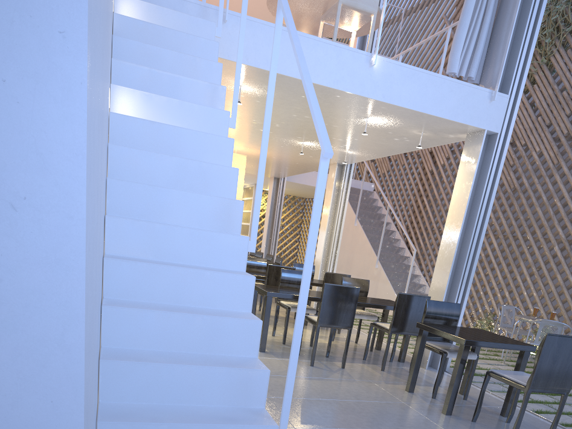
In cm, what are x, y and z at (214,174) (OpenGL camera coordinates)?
(-21, 11, -161)

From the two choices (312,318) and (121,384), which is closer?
(121,384)

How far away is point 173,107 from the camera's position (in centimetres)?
180

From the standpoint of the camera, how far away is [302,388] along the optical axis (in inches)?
78.9

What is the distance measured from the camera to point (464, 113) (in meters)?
2.77

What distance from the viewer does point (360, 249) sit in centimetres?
591

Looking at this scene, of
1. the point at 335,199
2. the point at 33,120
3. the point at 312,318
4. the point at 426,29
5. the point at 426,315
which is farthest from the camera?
the point at 426,29

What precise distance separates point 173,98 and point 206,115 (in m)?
0.11

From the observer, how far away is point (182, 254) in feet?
4.47

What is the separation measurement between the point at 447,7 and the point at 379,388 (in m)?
5.20

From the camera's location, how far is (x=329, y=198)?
4.61 meters

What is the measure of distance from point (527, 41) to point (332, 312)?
156 cm

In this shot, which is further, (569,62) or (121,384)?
(569,62)

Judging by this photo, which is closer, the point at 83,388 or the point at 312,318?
the point at 83,388

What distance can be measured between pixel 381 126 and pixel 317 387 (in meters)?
1.60

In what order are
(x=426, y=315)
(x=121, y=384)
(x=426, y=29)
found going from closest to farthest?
1. (x=121, y=384)
2. (x=426, y=315)
3. (x=426, y=29)

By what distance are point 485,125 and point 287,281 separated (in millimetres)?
1285

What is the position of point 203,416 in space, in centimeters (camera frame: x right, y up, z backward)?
(-17, -40, -97)

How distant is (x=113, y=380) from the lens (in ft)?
3.23

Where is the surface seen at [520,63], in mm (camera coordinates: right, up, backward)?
(1122, 663, -2858)

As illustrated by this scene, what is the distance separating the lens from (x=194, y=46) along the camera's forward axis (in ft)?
7.09

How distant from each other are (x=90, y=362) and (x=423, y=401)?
5.89 ft

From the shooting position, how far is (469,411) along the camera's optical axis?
6.62 ft
